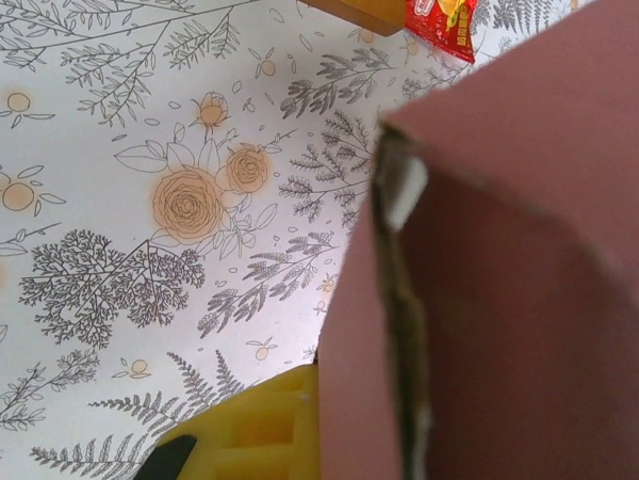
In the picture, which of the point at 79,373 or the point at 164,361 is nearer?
the point at 79,373

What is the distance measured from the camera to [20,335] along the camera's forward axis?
0.193 meters

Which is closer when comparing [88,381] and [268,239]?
[88,381]

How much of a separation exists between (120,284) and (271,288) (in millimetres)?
89

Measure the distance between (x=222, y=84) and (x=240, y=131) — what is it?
2.8 cm

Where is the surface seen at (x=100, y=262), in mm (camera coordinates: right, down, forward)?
(-111, 12, 210)

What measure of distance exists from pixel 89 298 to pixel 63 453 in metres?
0.077

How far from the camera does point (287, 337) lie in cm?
27.6

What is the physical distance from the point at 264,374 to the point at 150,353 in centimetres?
7.4

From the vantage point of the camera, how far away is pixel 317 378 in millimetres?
85

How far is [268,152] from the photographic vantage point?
0.260 meters

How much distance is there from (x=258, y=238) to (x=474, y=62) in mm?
239

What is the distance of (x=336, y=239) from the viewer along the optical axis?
294mm

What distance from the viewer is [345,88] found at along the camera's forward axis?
0.953 ft

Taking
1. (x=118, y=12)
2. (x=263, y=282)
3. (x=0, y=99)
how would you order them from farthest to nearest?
1. (x=263, y=282)
2. (x=118, y=12)
3. (x=0, y=99)

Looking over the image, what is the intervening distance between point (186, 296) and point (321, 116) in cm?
14.5

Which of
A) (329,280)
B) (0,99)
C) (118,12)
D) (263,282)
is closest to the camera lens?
(0,99)

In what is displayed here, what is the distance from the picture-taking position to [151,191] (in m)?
0.222

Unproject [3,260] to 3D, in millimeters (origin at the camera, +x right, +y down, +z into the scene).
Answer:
(-142, 9, 188)

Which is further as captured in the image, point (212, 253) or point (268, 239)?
point (268, 239)

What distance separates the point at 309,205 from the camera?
28.0cm

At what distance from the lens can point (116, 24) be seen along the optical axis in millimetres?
207

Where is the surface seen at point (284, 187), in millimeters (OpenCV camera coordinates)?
(-22, -34, 268)
